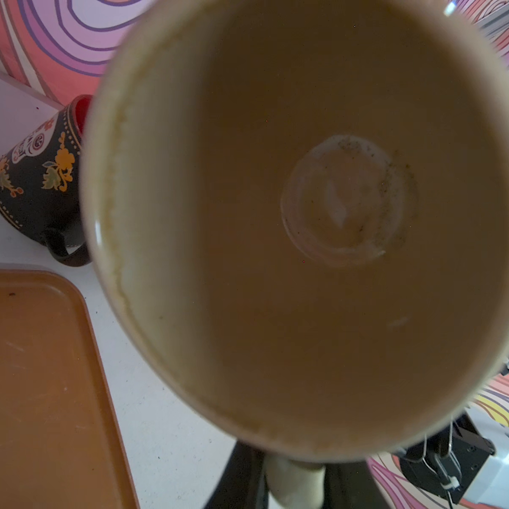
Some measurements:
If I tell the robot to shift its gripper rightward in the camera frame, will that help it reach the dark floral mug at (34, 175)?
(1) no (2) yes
1

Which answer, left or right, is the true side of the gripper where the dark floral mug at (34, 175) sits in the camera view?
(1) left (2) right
1

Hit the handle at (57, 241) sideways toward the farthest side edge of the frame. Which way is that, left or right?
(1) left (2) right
2

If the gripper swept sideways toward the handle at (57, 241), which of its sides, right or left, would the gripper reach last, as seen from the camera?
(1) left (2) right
1

